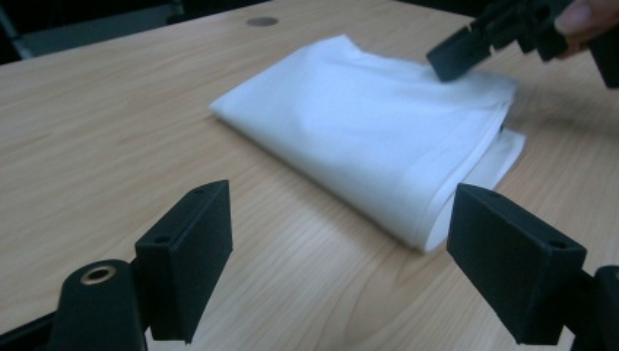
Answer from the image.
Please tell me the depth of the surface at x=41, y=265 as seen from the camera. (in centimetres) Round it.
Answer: approximately 17 centimetres
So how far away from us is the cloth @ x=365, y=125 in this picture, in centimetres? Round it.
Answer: approximately 22 centimetres
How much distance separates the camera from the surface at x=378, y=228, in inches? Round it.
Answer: approximately 7 inches
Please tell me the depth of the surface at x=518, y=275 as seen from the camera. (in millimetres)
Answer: approximately 71 millimetres
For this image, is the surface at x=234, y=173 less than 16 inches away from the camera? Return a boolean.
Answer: true
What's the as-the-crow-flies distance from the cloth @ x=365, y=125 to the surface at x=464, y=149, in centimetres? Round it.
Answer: approximately 7 centimetres
